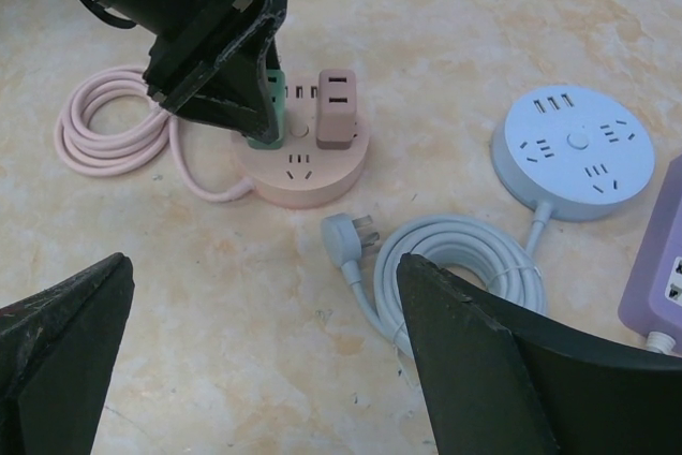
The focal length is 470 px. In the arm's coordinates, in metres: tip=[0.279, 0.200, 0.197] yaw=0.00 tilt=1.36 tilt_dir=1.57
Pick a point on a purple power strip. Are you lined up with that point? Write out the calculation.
Purple power strip: at (676, 302)
Where the gripper would land if lowered straight down: (273, 361)
Gap right in the picture ≈ 0.256 m
Gap up in the picture ≈ 0.027 m
Picture right, in the arm's axes = (cos(yaw), sin(yaw)) = (cos(0.00), sin(0.00)) = (1.000, 0.000)
Picture up, in the arm's axes = (-sin(yaw), cos(yaw)) = (0.000, 1.000)
Move = gap right × picture right + gap up × picture up = 0.256 × (1.000, 0.000) + 0.027 × (0.000, 1.000) = (0.256, 0.027) m
New position = tip + move = (0.279, 0.200) + (0.256, 0.027) = (0.535, 0.227) m
Distance to move = √(0.256² + 0.027²) = 0.257 m
Lined up (within 0.02 m)? 0.257 ≥ 0.02, so no
